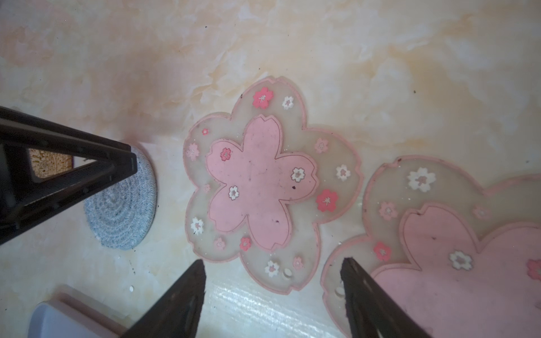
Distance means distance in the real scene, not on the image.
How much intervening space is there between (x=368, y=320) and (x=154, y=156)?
21.2 centimetres

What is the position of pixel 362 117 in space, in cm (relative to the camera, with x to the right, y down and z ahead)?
(6.2, -2.9, 13.2)

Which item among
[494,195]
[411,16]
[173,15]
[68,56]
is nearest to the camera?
[494,195]

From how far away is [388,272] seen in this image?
119 millimetres

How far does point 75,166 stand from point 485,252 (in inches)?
15.54

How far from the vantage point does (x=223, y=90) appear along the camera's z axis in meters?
0.174

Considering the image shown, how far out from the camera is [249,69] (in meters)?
0.166

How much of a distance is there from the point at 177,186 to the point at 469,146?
0.223 meters

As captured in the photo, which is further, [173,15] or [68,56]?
[68,56]

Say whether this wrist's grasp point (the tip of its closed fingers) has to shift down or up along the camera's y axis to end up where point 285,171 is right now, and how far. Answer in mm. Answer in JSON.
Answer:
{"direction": "up", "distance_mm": 43}

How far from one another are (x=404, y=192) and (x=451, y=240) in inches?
1.33

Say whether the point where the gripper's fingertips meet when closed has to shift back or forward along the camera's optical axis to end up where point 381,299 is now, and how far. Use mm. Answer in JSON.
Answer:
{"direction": "back", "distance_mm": 27}

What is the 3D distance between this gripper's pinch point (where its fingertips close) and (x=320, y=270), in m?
0.055

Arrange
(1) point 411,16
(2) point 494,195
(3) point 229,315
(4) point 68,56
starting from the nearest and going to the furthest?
(2) point 494,195 → (1) point 411,16 → (3) point 229,315 → (4) point 68,56

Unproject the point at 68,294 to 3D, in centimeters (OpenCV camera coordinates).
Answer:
(-24.2, 14.6, 22.4)

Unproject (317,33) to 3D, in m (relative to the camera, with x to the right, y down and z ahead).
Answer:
(0.034, -0.094, 0.147)

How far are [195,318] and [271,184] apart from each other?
0.291 ft

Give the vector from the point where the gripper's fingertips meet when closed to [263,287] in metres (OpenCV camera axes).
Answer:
(-0.007, 0.040, 0.052)

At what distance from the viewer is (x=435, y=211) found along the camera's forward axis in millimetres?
114

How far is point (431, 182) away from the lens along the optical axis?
116 millimetres

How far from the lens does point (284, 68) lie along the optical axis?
0.508 feet

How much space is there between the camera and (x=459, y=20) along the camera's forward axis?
0.119 metres

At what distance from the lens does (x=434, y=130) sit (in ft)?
0.388

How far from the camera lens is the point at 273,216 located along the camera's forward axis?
0.484 ft

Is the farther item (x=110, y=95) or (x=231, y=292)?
(x=110, y=95)

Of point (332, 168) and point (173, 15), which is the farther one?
point (173, 15)

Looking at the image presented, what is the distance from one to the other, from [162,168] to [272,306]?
6.13 inches
